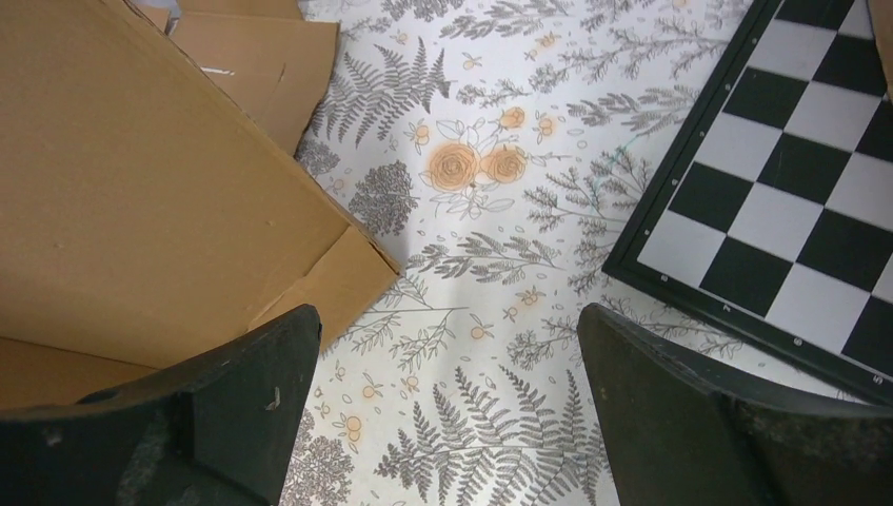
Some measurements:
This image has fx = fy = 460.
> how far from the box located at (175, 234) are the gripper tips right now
Estimated at 171mm.
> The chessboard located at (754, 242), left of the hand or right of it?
I'd say right.
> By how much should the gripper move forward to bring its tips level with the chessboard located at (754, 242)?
87mm or so.
